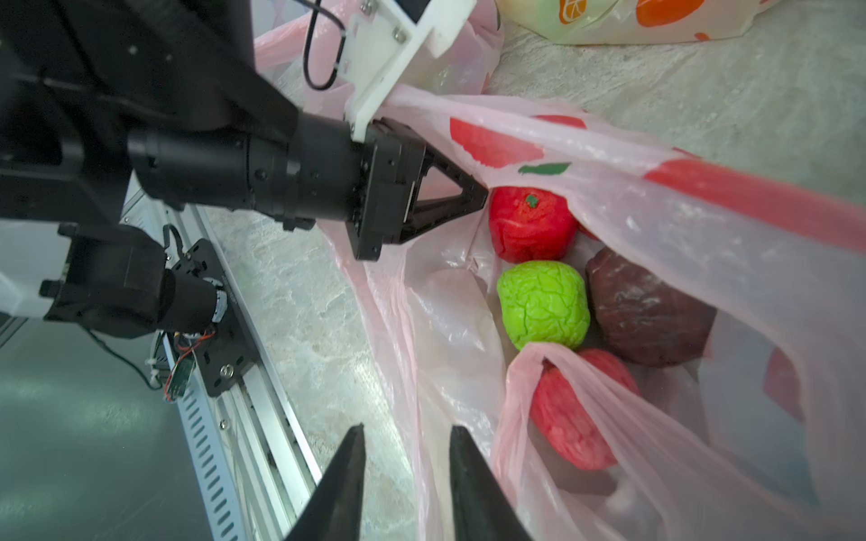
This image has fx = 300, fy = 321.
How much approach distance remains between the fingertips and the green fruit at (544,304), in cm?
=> About 10.6 cm.
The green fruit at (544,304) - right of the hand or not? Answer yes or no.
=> Yes.
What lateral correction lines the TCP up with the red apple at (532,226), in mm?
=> 82 mm to the right.
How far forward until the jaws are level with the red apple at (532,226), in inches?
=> About 5.7 in.
